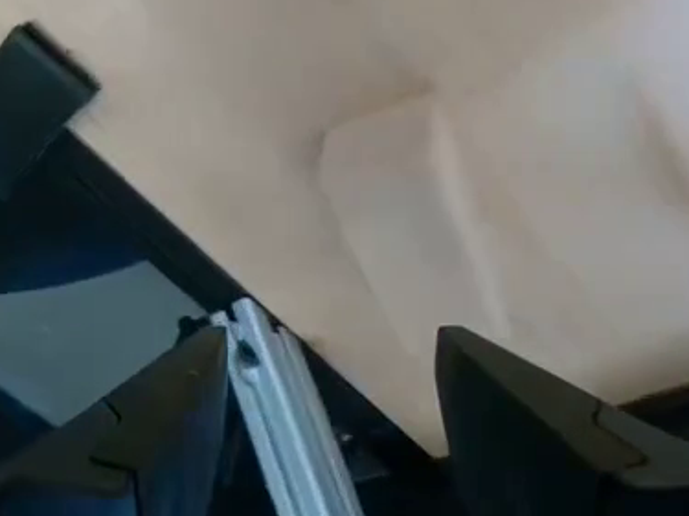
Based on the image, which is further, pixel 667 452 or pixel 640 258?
pixel 640 258

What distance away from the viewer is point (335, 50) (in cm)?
14.3

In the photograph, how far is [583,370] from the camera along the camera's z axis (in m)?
0.21

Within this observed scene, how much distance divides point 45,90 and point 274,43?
6.3 centimetres

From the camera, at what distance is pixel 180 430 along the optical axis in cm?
7.2

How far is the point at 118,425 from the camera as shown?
66 mm

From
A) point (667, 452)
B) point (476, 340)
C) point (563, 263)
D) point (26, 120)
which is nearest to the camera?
point (667, 452)

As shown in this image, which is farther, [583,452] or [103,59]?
[103,59]

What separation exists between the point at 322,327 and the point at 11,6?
13.3cm

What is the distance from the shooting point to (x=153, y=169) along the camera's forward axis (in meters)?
0.17

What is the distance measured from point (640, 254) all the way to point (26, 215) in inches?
7.23

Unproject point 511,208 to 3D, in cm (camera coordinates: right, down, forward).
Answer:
(4.4, -1.3, 16.7)

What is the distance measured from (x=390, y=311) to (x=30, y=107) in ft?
0.41

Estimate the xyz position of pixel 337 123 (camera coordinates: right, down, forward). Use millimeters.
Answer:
(-2, -35, 155)

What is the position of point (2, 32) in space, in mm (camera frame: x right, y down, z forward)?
(-89, -59, 145)

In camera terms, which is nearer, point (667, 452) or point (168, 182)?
point (667, 452)

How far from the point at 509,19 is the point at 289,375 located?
12.4cm

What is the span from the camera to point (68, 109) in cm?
15.3

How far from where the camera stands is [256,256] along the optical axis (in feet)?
0.62

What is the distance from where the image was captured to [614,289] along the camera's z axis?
7.17 inches

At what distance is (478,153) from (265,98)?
0.06 metres

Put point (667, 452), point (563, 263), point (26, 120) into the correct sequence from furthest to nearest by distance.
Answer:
point (563, 263)
point (26, 120)
point (667, 452)

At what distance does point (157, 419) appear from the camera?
0.07 metres
